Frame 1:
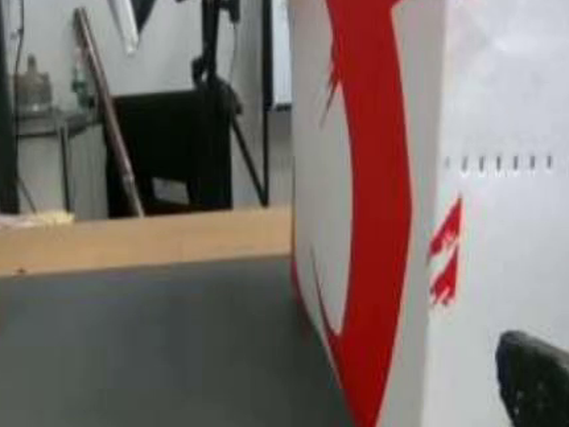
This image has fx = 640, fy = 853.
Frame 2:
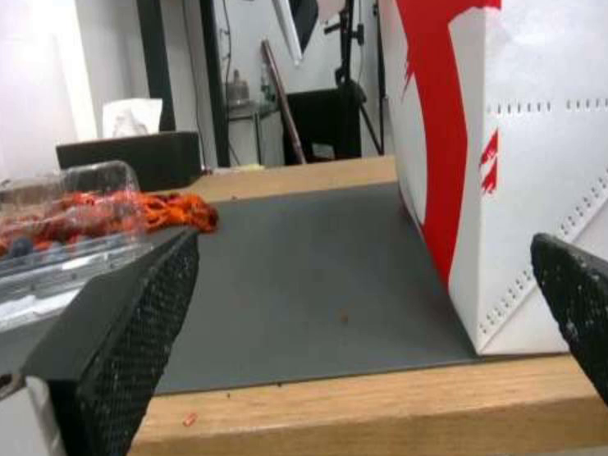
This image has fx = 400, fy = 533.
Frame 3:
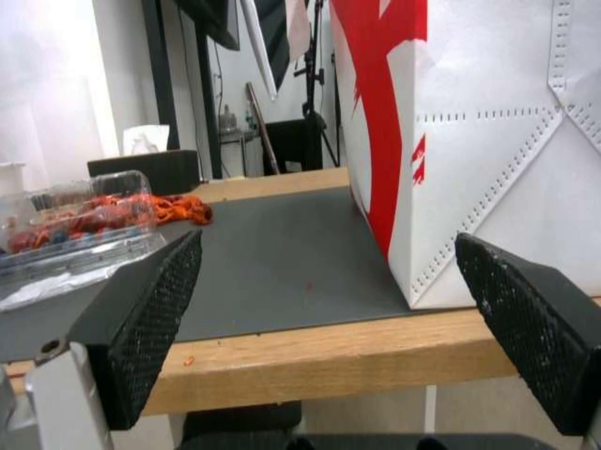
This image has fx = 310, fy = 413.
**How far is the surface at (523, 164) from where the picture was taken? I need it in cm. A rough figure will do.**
20 centimeters

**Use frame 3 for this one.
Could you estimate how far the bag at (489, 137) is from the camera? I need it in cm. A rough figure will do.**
19 centimeters

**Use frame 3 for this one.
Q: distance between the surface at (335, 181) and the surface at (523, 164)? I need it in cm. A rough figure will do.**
48 centimeters

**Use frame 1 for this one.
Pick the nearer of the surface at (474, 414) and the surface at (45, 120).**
the surface at (474, 414)

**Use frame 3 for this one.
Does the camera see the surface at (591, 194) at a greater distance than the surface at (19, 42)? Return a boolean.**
false

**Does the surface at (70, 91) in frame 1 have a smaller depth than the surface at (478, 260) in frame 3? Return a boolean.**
false

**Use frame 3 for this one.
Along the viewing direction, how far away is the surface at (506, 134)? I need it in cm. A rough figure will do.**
19 centimeters

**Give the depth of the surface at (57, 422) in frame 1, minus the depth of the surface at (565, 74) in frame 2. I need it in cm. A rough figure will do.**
13 centimeters

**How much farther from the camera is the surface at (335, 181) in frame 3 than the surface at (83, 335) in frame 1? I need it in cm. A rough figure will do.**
24 centimeters

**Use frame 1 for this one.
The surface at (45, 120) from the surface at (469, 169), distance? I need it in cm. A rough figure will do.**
173 centimeters

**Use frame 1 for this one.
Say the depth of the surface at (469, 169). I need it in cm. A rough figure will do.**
20 centimeters

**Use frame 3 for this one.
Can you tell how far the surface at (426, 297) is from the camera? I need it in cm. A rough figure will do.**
21 centimeters

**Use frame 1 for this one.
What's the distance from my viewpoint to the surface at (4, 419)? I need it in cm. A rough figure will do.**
31 centimeters

